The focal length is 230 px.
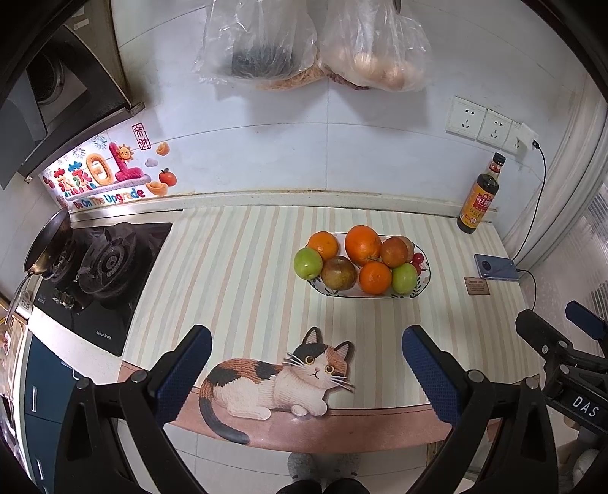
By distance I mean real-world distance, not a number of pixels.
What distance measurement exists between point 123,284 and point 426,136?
0.81m

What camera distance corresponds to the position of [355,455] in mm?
282

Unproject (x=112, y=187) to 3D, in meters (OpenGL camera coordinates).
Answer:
(-0.654, 0.239, -0.558)

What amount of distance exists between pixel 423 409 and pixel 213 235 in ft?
1.98

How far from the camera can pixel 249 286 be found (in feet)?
1.54

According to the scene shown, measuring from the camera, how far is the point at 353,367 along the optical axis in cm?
36.9

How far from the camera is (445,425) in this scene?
28.2 cm

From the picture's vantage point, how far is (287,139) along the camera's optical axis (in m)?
0.46

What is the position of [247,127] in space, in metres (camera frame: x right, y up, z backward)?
(-0.125, 0.281, -0.435)

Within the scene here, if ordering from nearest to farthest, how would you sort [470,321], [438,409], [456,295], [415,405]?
[438,409], [415,405], [470,321], [456,295]

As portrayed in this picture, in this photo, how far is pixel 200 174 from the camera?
544mm

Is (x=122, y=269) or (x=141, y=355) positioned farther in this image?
(x=122, y=269)

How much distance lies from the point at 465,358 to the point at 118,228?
3.127 ft

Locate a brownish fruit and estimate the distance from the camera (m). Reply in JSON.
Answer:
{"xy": [338, 272], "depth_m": 0.413}

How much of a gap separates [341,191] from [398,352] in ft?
1.31

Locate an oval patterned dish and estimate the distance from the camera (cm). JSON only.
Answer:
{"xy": [425, 272], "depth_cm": 44.8}

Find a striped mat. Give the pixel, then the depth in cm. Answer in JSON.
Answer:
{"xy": [236, 274], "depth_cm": 49.0}

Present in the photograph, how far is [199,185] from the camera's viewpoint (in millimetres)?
572

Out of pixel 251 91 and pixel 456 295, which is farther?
pixel 456 295

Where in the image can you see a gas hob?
[102,266]

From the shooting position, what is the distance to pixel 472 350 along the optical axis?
0.36 m
